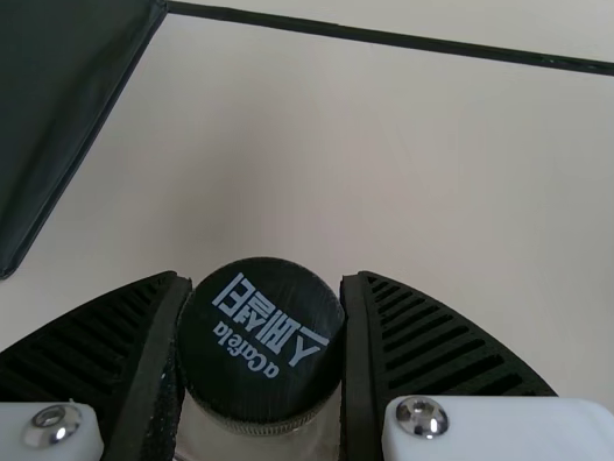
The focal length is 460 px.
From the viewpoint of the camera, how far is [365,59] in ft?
1.258

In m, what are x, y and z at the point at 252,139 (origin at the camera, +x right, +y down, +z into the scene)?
(-0.041, -0.068, 0.343)

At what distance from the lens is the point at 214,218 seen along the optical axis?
309 millimetres

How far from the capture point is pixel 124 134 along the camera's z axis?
0.345m

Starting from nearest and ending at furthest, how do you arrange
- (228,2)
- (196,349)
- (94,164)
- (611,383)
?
(196,349), (611,383), (94,164), (228,2)

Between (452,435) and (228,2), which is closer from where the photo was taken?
(452,435)

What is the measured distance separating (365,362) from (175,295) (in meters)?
0.049

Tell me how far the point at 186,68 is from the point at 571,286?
1.082 ft

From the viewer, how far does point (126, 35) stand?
364 mm

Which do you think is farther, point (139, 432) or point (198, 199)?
point (198, 199)

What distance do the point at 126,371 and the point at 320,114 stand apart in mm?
298

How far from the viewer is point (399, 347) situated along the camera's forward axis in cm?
9.3

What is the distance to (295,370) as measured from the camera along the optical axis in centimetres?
9.8

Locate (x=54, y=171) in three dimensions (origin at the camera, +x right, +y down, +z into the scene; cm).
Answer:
(-17.5, -4.1, 31.1)

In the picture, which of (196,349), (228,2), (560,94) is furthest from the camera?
(228,2)

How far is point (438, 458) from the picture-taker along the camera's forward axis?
6.2cm

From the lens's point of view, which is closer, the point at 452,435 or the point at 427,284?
the point at 452,435

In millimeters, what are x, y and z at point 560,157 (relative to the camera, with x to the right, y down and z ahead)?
(187, -53, 337)

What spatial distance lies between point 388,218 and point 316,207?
0.050 meters

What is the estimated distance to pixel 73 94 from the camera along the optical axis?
316 mm

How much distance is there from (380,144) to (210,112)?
134 mm

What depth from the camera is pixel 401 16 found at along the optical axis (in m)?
0.411
